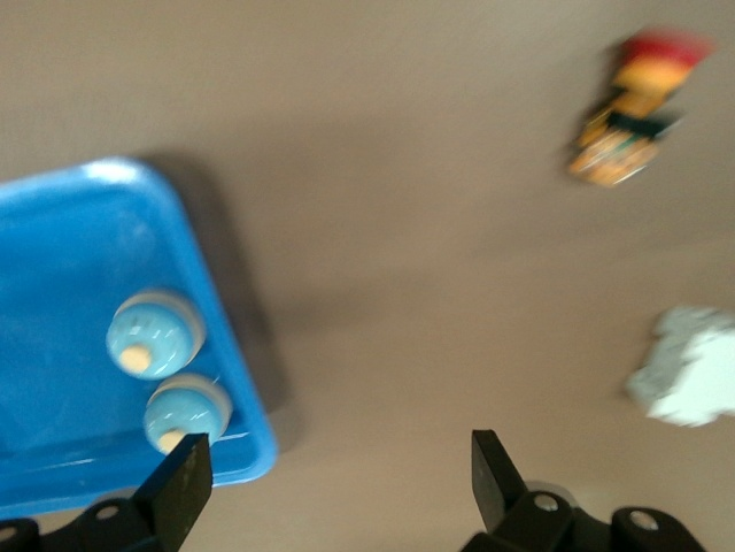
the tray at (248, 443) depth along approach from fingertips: 18.9 centimeters
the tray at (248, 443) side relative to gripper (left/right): Left
